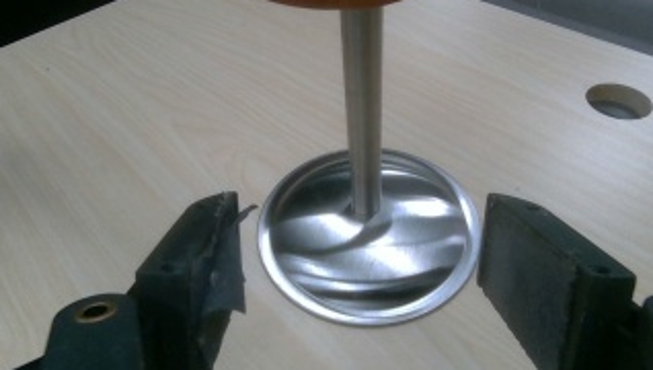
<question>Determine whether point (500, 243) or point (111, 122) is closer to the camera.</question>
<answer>point (500, 243)</answer>
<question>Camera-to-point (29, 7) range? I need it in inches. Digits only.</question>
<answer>32.6</answer>
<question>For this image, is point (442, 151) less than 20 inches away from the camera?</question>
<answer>Yes.</answer>
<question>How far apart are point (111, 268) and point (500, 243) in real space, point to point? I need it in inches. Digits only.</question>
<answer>10.8</answer>
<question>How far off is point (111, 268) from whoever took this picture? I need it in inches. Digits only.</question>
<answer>11.6</answer>
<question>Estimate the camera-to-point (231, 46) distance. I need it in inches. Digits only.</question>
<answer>18.6</answer>
